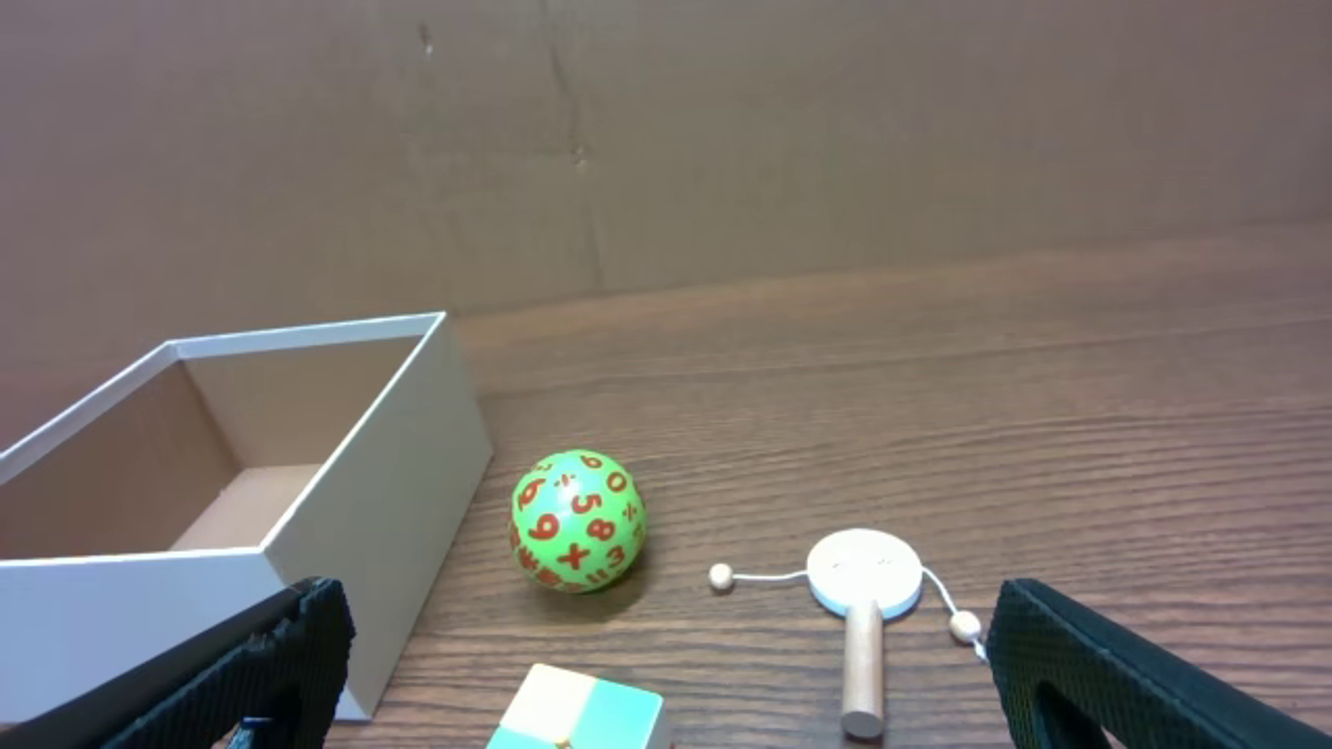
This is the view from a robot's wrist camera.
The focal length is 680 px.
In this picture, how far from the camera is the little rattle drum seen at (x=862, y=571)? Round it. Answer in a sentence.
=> The distance between the camera and the little rattle drum seen at (x=862, y=571) comes out to 12 in.
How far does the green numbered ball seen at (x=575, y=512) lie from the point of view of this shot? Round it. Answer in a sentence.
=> The distance from the camera to the green numbered ball seen at (x=575, y=512) is 12 in.
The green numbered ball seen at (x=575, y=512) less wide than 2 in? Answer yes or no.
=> No
